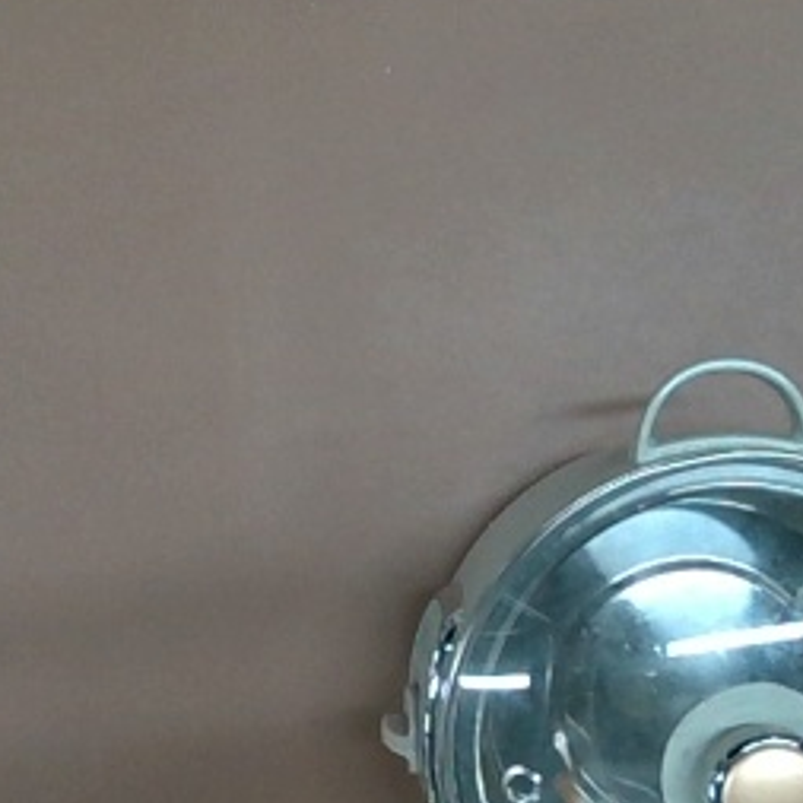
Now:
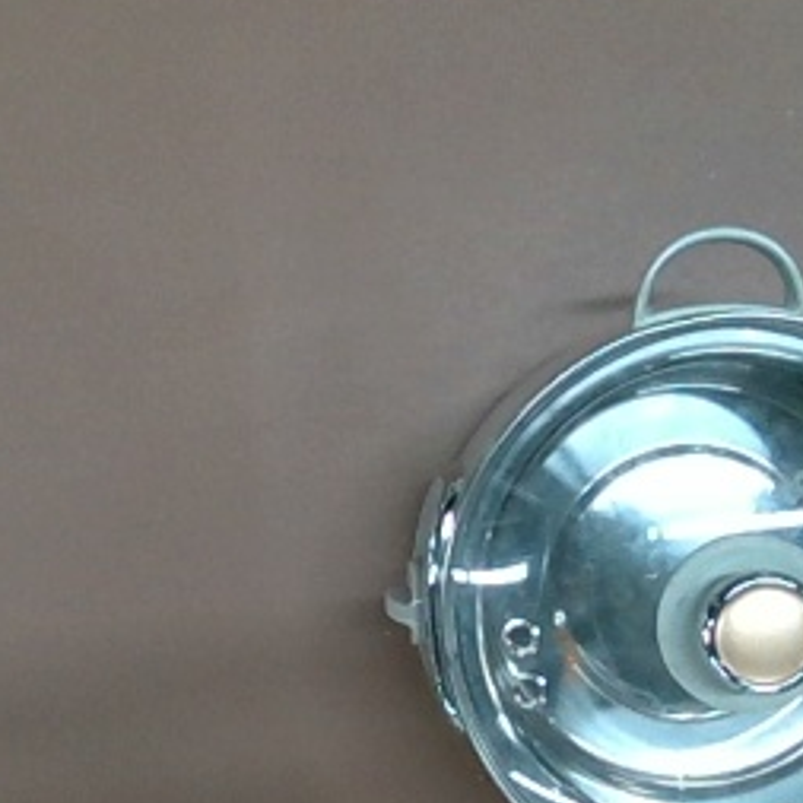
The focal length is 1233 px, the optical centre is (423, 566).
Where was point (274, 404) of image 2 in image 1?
[266, 511]
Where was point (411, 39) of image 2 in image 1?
[404, 138]
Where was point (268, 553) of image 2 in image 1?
[260, 662]
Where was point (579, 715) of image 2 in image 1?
out of view
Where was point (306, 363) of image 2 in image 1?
[298, 469]
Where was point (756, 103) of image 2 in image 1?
[759, 203]
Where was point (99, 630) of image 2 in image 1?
[89, 739]
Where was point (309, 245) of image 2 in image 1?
[300, 349]
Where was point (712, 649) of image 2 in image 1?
out of view
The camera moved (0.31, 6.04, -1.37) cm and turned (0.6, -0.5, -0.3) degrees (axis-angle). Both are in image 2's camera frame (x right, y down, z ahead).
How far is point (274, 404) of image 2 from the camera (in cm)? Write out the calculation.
Same point in image 1: (266, 511)
Lens distortion: small
Corrected for the turn = (266, 511) rotated by (-0.6, 0.5, 0.3) degrees = (277, 523)
Shift in y = 523 - 404 = 119 px
Pixels from centre = 523 - 566 = -43 px
Depth = (focal length * move down - pixels from centre * move ahead) / shift = (1233 * 6.04 - (-43) * (-1.37)) / 119 = (7447.32 - 58.91) / 119 = 7388.41 / 119 = 62.1 cm
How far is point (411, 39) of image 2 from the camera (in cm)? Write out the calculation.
Same point in image 1: (404, 138)
Lens distortion: small
Corrected for the turn = (404, 138) rotated by (-0.6, 0.5, 0.3) degrees = (417, 152)
Shift in y = 152 - 39 = 113 px
Pixels from centre = 152 - 566 = -414 px
Depth = (focal length * move down - pixels from centre * move ahead) / shift = (1233 * 6.04 - (-414) * (-1.37)) / 113 = (7447.32 - 567.18) / 113 = 6880.14 / 113 = 60.9 cm
